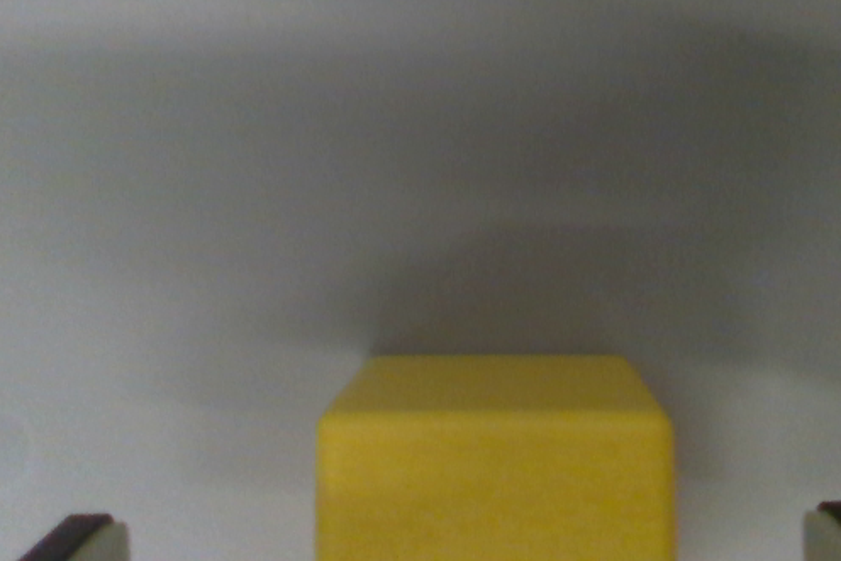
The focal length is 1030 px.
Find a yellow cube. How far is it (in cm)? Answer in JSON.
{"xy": [455, 458], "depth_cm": 12.6}
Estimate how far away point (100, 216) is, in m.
0.17
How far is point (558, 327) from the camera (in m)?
0.17
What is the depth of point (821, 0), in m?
0.16
